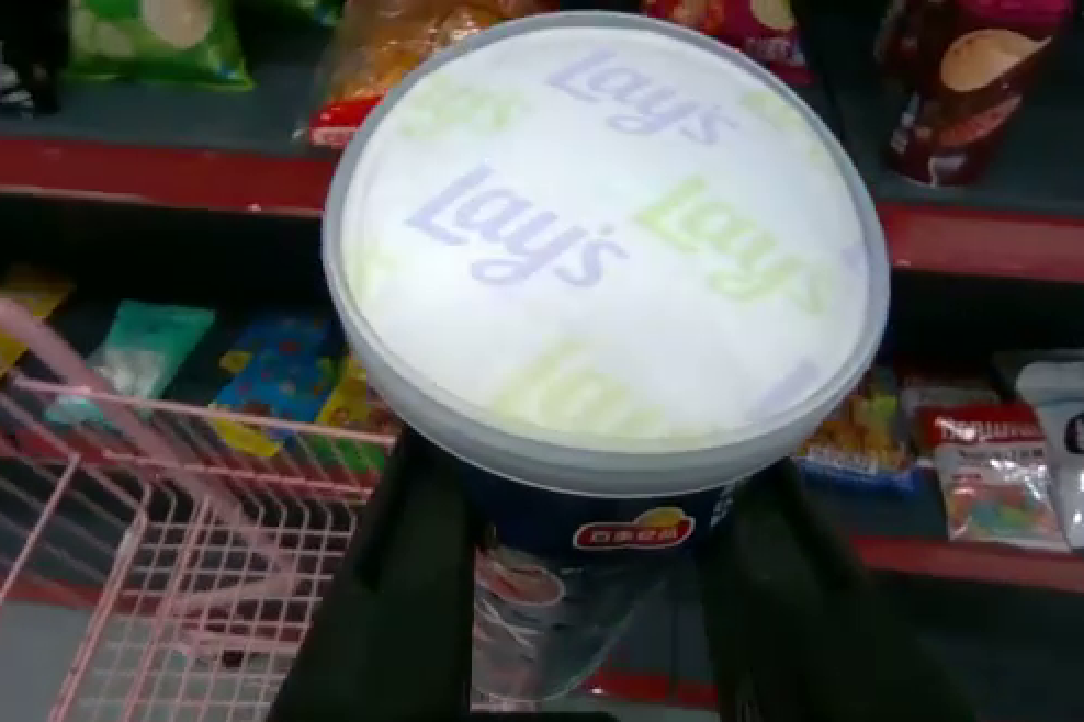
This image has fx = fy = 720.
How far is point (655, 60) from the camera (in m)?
0.08
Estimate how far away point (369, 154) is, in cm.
7.6
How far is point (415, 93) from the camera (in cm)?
8.0
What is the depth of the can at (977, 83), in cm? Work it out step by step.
Real size ≈ 7.3 cm
Edges: (915, 50), (1019, 106)
Size in pixels = √((1019 - 915)² + (106 - 50)²) = 118 px
Depth = focal length × real size / size in pixels = 720 × 7.3 / 118 = 44.5 cm
